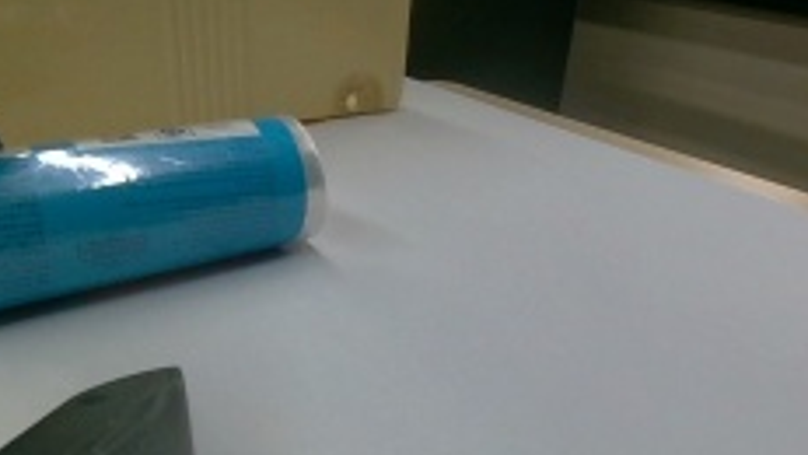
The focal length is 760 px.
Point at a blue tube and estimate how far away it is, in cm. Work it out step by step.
Location: (75, 218)
Edges: (14, 157), (43, 297)
Span in pixels = sqrt((43 - 14)^2 + (297 - 157)^2) = 143 px
Physical span: about 5.2 cm
Distance = focal length * physical span / span in pixels = 760 * 5.2 / 143 = 27.6 cm
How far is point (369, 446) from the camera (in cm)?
24.0
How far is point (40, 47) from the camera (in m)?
0.406
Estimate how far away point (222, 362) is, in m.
0.275
